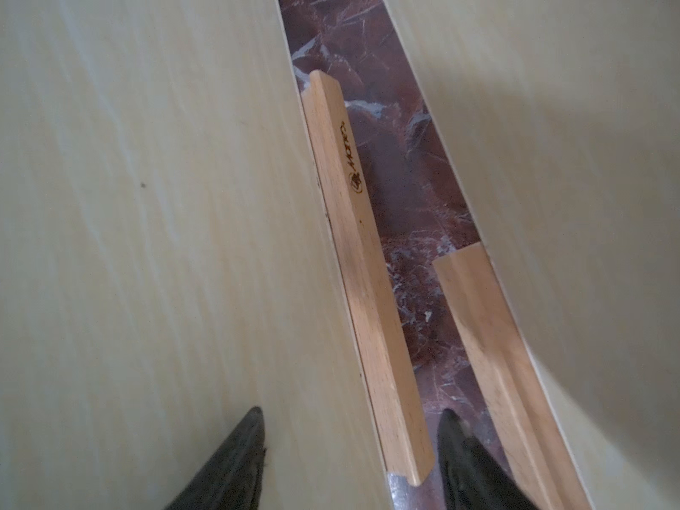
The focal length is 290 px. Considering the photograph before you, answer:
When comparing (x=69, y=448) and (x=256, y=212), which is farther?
(x=256, y=212)

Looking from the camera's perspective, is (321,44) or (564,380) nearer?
(564,380)

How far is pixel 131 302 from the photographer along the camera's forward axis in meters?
0.081

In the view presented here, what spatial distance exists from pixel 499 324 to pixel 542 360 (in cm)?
2.1

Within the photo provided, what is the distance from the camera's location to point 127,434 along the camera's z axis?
0.252ft

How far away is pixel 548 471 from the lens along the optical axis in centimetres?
11.7

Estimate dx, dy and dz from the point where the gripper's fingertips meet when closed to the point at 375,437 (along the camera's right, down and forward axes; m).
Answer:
(0.013, 0.028, 0.037)

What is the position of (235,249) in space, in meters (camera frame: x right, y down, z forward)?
(-0.038, -0.002, 0.106)

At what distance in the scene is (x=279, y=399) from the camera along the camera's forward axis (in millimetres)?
106

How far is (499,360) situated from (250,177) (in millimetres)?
129

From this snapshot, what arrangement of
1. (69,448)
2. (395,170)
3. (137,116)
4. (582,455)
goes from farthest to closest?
(395,170), (582,455), (137,116), (69,448)

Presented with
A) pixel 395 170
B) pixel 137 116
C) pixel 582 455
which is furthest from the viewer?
pixel 395 170

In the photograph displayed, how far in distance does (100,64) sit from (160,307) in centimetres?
6.9

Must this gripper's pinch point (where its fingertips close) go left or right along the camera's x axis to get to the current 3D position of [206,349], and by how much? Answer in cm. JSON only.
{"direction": "left", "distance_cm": 4.6}

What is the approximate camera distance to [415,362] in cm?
18.6

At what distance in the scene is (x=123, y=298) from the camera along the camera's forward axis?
8.0 centimetres

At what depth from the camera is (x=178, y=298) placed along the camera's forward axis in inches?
3.52

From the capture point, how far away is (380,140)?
0.651 ft

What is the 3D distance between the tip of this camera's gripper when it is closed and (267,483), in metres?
0.035

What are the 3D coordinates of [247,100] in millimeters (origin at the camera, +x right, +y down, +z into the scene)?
(-40, -63, 127)

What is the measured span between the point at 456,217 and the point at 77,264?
17.9cm

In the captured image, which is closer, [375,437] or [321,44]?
[375,437]

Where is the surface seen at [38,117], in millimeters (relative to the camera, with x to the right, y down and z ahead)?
(-76, -32, 74)

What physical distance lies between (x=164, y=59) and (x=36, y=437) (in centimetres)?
10.7

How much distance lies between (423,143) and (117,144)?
6.45 inches

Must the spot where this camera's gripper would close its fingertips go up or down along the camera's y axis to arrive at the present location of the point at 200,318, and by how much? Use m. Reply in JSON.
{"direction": "up", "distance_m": 0.032}

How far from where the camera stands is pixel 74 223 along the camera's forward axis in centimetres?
7.6
